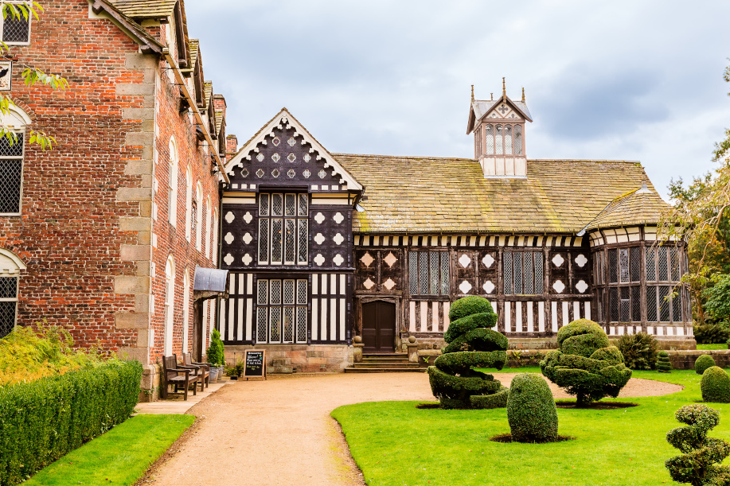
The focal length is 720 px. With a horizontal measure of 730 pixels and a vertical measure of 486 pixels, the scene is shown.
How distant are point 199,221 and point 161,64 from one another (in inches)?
283

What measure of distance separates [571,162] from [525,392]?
2526cm

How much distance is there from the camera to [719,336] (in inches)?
1398

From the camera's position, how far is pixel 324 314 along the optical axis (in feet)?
89.5

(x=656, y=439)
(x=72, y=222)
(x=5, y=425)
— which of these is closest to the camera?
(x=5, y=425)

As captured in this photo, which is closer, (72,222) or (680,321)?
(72,222)

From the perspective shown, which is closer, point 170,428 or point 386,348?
point 170,428

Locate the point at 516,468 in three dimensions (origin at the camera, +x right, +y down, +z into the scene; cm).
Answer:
(208, 310, 1008)

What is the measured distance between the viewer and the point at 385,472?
10.4 meters

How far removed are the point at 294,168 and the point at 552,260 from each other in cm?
1152

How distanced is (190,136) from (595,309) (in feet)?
58.4

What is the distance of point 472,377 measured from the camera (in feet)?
54.0

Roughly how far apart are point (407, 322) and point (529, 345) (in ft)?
16.7

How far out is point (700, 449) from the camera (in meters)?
7.63

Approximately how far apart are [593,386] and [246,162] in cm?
1618

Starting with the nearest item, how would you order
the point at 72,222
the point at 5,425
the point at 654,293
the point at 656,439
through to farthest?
the point at 5,425
the point at 656,439
the point at 72,222
the point at 654,293

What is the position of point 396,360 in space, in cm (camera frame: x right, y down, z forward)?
(120, 455, 2812)

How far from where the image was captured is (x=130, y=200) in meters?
15.9

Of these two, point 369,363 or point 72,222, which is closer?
point 72,222

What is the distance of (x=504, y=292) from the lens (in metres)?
29.9

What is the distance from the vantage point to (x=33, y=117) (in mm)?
16086

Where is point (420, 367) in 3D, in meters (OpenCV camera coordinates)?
(2.13, 4.74, 27.79)

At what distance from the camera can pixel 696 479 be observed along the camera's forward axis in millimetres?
7557
